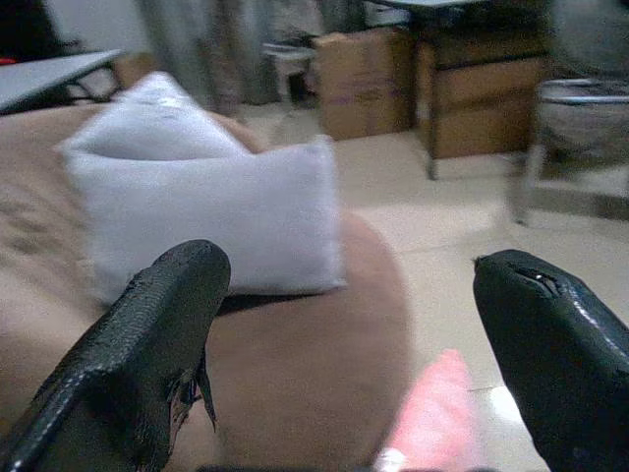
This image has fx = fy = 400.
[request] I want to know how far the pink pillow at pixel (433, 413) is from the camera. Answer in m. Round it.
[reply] 0.54 m
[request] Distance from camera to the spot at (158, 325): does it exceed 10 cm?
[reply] No
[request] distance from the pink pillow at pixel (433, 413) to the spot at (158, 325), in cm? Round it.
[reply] 56 cm
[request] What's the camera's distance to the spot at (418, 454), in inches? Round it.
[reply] 20 in
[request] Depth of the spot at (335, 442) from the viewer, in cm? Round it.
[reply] 50 cm
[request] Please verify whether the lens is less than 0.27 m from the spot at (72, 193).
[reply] No
